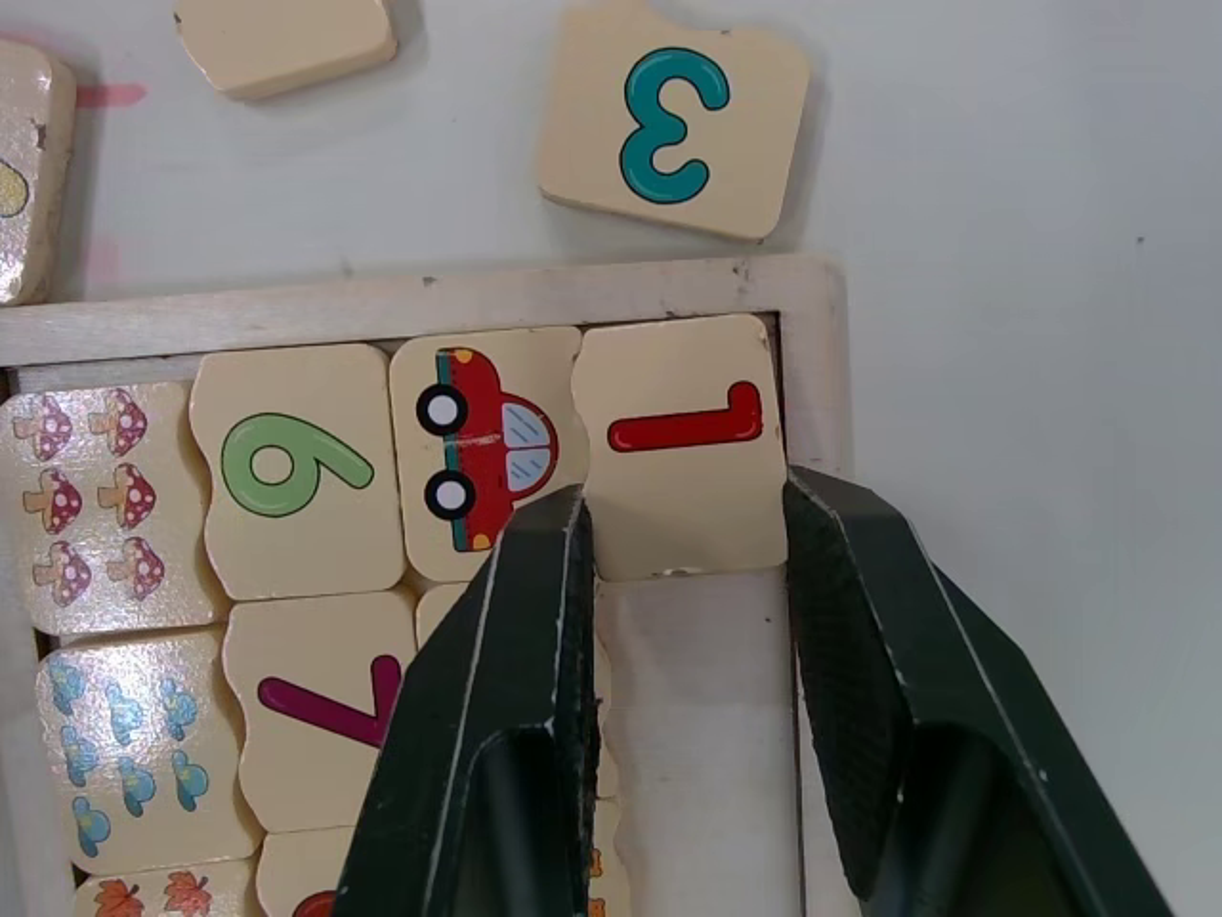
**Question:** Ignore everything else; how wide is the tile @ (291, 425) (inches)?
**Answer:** roughly 1.0 in

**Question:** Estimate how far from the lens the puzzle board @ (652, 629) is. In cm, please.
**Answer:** roughly 10.9 cm

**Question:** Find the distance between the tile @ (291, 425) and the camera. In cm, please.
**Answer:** roughly 10.4 cm

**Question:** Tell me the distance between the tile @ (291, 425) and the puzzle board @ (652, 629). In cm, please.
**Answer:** roughly 5.9 cm

